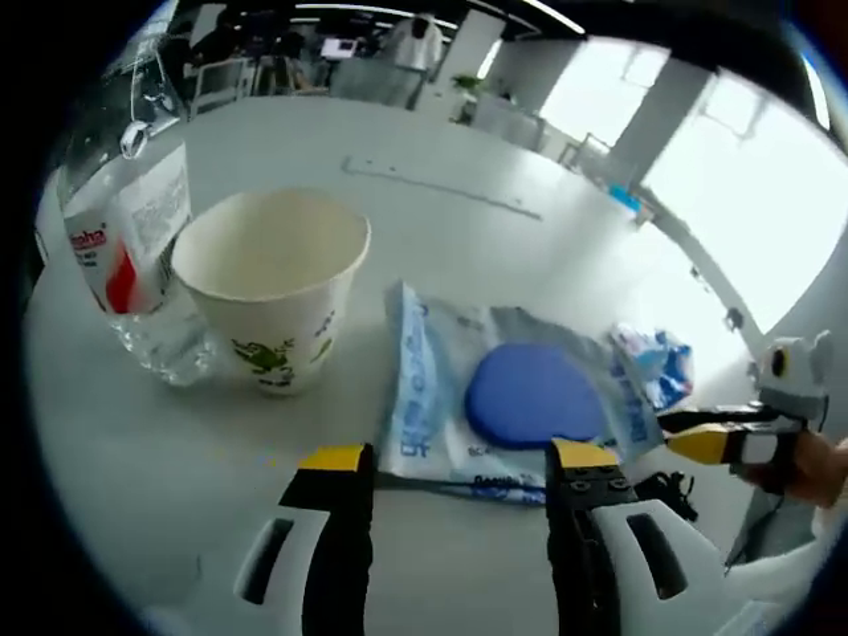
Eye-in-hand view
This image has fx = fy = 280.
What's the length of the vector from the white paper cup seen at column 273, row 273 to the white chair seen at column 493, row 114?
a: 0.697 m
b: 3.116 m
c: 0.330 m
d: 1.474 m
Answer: d
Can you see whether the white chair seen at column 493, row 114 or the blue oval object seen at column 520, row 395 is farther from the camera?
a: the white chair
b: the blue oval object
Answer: a
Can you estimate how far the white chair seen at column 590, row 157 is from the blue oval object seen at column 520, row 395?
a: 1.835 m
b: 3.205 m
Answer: a
